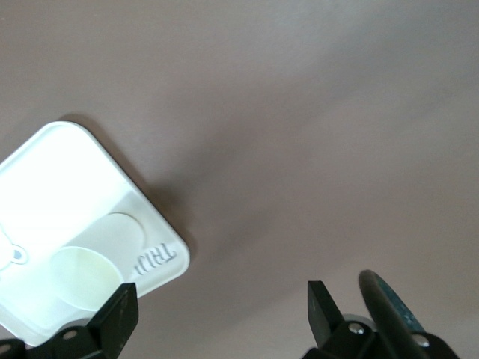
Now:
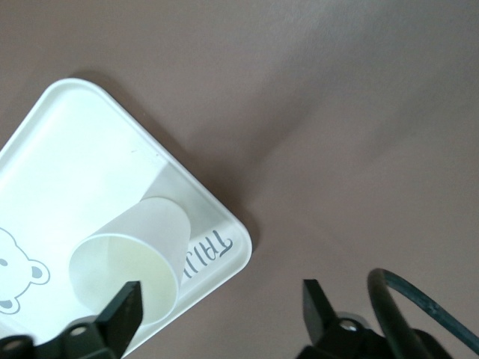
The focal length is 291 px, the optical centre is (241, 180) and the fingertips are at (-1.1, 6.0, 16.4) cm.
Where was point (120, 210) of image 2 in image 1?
[91, 218]
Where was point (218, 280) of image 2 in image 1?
[161, 280]
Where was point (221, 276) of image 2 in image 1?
[163, 277]
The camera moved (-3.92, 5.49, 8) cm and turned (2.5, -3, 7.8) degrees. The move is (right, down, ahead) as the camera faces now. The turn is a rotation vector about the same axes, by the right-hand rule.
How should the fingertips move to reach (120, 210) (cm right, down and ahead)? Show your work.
In image 1: (91, 218)
Lens distortion: small
Corrected for the turn = (91, 218) rotated by (-2.5, 3, -7.8) degrees = (116, 249)
Parallax in y = 249 - 210 = 39 px
Pixels from centre = 249 - 180 = 69 px
Depth = (focal length * move down - pixels from centre * move ahead) / parallax = (291 * 5.49 - 69 * 8) / 39 = (1597.59 - 552) / 39 = 1045.59 / 39 = 26.8 cm
Right of the camera = (x - centre x) * depth / focal length = (120 - 241) * 26.8 / 291 = -11.1 cm
Down from the camera = (y - centre y) * depth / focal length = (210 - 180) * 26.8 / 291 = 2.8 cm
From the fingertips = (right, down, depth) - fingertips = (-11.1, 2.8, 26.8) - (-1.1, 6.0, 16.4) = (-10.0, -3.2, 10.4) cm
Between the fingers? no
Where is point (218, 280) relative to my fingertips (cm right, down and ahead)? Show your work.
In image 1: (161, 280)
Lens distortion: small
Corrected for the turn = (161, 280) rotated by (-2.5, 3, -7.8) degrees = (191, 302)
Parallax in x = 191 - 218 = -27 px
Pixels from centre = 191 - 241 = -50 px
Depth = (focal length * move right - pixels from centre * move ahead) / parallax = (291 * (-3.92) - (-50) * 8) / (-27) = (-1140.72 - (-400)) / (-27) = -740.72 / (-27) = 27.4 cm
Right of the camera = (x - centre x) * depth / focal length = (218 - 241) * 27.4 / 291 = -2.2 cm
Down from the camera = (y - centre y) * depth / focal length = (280 - 180) * 27.4 / 291 = 9.4 cm
From the fingertips = (right, down, depth) - fingertips = (-2.2, 9.4, 27.4) - (-1.1, 6.0, 16.4) = (-1.1, 3.4, 11.0) cm
Between the fingers? no
